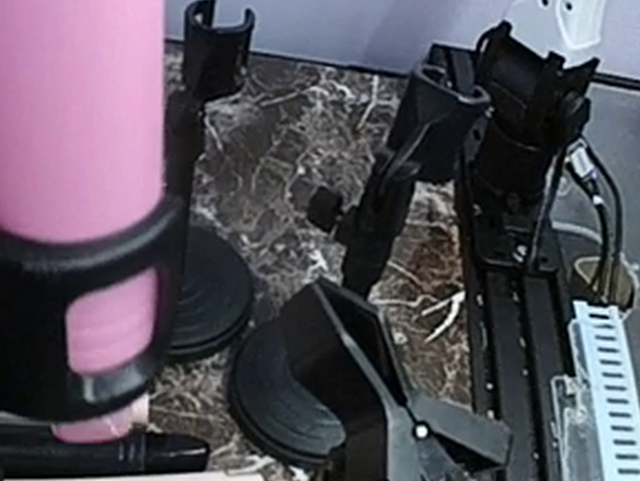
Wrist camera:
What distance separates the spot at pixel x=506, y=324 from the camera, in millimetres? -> 536 mm.
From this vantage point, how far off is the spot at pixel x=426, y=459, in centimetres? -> 20.5 cm.
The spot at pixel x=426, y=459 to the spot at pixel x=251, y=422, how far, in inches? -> 9.7 in.
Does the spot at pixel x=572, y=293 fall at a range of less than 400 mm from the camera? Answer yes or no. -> No.
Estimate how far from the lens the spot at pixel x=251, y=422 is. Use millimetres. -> 437 mm.
